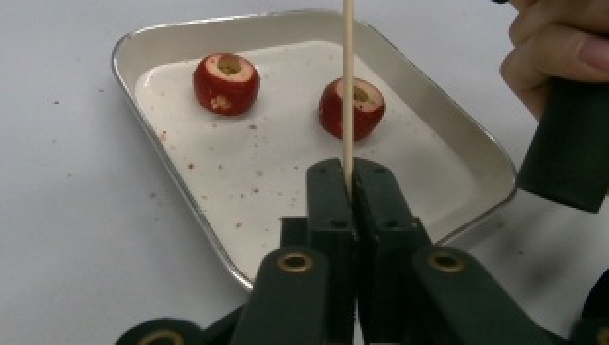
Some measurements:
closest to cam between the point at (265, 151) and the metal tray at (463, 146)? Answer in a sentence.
Looking at the point at (265, 151) and the metal tray at (463, 146), what sits nearer the lens is the point at (265, 151).
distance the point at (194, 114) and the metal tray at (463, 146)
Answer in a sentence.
From the point at (194, 114) to the metal tray at (463, 146) it is 5.3 inches.
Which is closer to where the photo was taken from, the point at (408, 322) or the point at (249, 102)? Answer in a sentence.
Of the two, the point at (408, 322) and the point at (249, 102), the one nearest the camera is the point at (408, 322).
